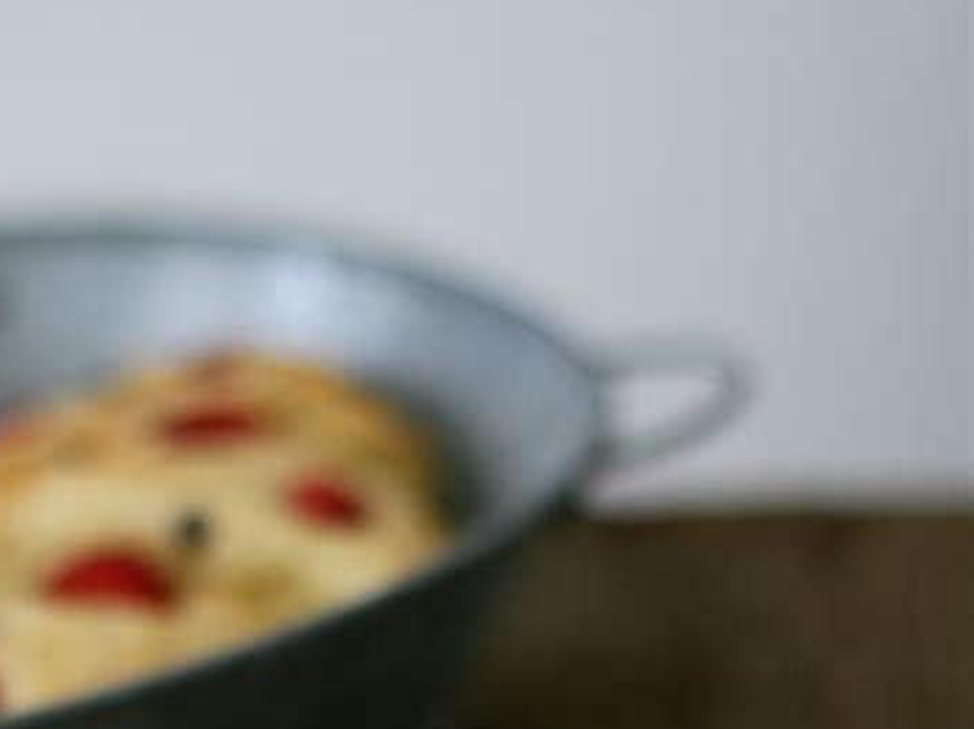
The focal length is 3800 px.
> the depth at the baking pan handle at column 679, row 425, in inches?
approx. 32.8 in
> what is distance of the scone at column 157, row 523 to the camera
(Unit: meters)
approx. 0.851 m
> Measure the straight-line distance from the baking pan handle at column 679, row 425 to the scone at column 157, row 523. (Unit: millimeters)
approx. 118 mm
